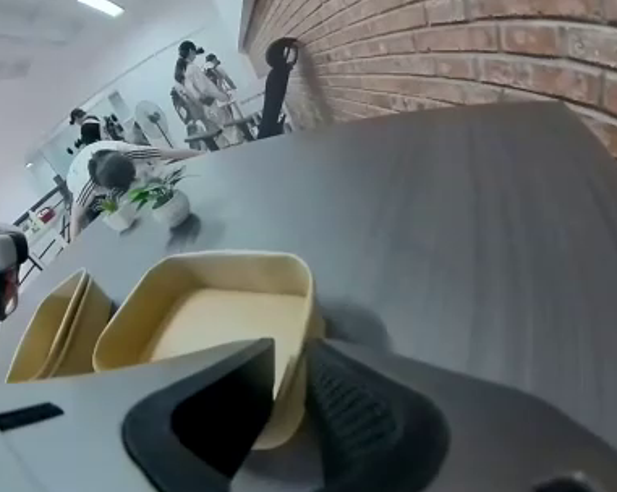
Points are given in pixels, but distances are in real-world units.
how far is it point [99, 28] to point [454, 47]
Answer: 5.740 metres
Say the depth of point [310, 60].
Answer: 1.155 metres
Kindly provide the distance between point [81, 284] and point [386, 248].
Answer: 0.330 metres
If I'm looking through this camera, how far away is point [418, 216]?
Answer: 0.197 metres
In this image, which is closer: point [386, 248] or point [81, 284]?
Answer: Point [386, 248]
